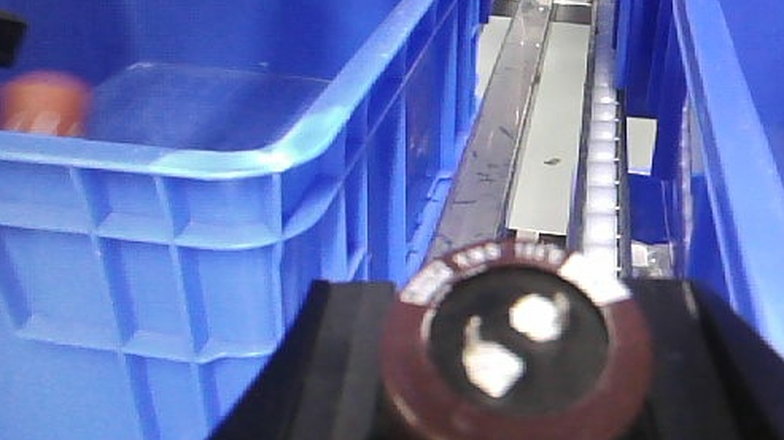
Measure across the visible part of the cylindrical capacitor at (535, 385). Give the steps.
Physical size ≈ 2.7 cm
Endpoints: (385, 385), (648, 385)
Size in the image = 648 - 385 = 263 px
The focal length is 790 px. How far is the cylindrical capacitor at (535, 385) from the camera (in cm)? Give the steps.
Distance = focal length * physical size / size in the image = 790 * 2.7 / 263 = 8.1 cm
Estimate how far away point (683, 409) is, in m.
0.086
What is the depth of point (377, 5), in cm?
63.1
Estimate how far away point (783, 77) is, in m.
0.598
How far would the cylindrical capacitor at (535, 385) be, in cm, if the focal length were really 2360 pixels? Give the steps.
Distance = focal length * physical size / size in the image = 2360 * 2.7 / 263 = 24.2 cm
